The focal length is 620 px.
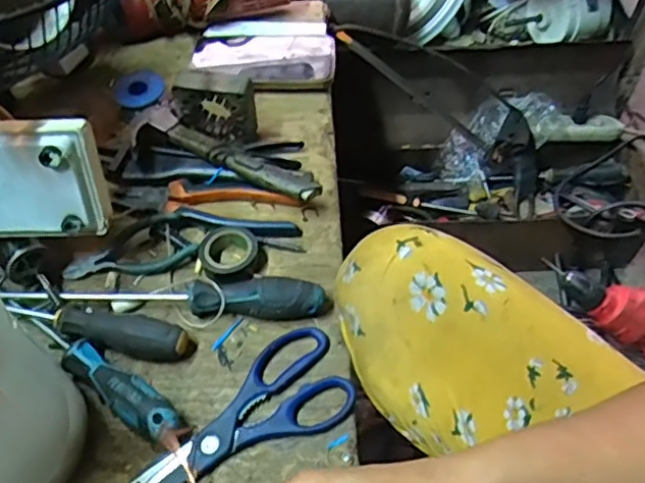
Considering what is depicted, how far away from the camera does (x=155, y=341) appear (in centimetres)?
49.5

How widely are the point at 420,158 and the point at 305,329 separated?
0.499m

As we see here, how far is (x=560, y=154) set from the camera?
2.984ft

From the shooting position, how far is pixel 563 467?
310mm

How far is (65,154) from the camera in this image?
0.463 meters

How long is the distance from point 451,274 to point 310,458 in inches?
6.82

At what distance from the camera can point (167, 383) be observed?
0.507 meters

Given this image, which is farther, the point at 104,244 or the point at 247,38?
the point at 247,38

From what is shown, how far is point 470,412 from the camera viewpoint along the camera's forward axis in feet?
1.484

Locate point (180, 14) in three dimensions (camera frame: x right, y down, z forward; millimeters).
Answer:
(-162, -260, 708)

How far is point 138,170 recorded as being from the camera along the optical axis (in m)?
0.605

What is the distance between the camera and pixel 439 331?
0.451m

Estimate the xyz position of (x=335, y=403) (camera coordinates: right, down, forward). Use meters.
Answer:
(0.010, 0.127, 0.493)

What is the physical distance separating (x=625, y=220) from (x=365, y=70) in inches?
15.98

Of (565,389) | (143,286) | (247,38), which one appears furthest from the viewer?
(247,38)

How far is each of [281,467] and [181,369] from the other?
11.5 centimetres

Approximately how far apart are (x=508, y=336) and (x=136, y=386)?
0.905 ft

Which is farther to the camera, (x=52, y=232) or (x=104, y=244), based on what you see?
(x=104, y=244)

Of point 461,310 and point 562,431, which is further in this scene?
point 461,310

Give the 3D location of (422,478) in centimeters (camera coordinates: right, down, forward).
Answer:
(4.6, 10.9, 29.0)

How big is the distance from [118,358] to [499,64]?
0.686 metres

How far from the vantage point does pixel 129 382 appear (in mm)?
469

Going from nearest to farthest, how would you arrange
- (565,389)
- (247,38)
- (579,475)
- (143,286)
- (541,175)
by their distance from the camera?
(579,475) < (565,389) < (143,286) < (247,38) < (541,175)
